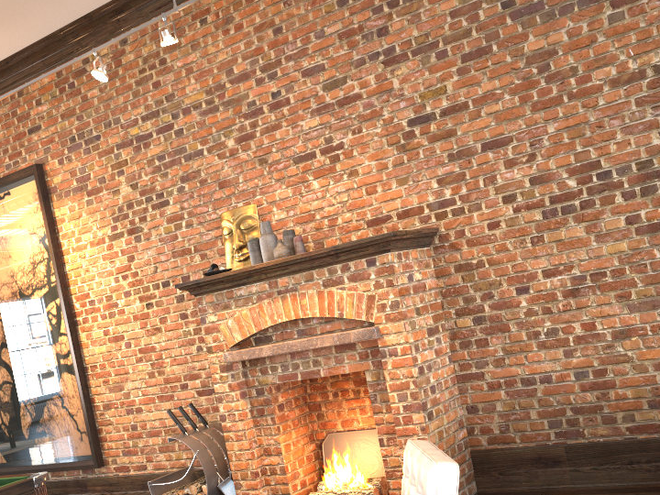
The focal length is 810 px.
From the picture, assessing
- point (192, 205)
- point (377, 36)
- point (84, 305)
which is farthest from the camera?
point (84, 305)

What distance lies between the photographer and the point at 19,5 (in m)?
6.93

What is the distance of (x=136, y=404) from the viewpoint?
7.64 metres

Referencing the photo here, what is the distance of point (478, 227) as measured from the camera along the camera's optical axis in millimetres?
5534

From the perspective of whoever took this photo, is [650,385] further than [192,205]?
No

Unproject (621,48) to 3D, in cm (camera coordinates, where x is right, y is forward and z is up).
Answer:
(178, 493, 121)

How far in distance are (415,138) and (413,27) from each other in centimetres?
76

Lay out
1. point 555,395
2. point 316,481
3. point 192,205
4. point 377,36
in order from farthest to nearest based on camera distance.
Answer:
point 192,205 → point 316,481 → point 377,36 → point 555,395

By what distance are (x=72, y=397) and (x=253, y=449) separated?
8.96 feet

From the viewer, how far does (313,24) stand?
245 inches

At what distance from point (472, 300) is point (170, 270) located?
9.55 ft

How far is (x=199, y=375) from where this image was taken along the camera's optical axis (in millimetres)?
7147

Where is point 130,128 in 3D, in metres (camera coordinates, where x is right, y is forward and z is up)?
(-1.76, 7.42, 1.04)

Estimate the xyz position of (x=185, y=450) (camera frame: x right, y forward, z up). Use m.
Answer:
(-1.30, 7.31, -1.83)

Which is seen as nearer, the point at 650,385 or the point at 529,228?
the point at 650,385

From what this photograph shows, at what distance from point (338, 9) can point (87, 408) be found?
4.49m

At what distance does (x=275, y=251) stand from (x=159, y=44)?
2.29m

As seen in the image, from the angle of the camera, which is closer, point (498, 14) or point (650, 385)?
point (650, 385)

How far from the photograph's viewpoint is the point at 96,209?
25.4 ft

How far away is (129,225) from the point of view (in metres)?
7.52

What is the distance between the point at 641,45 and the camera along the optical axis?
4.86 meters

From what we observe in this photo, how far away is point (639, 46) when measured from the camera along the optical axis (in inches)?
192

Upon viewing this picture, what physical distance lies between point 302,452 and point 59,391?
314 centimetres
